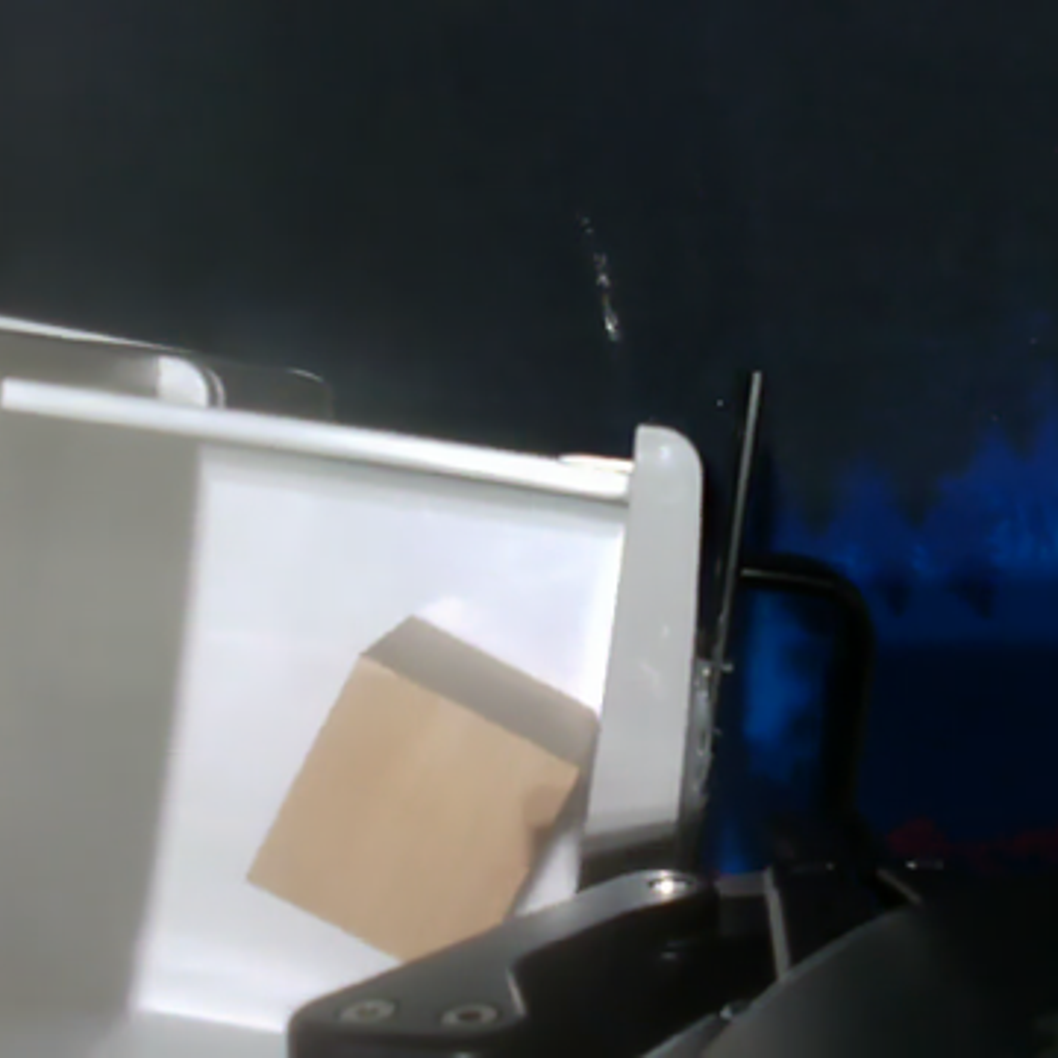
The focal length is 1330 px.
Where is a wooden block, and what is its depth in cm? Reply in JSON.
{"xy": [451, 753], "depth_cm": 25.3}
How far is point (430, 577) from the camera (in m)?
0.300
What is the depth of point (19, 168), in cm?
40.6
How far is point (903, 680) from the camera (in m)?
0.398
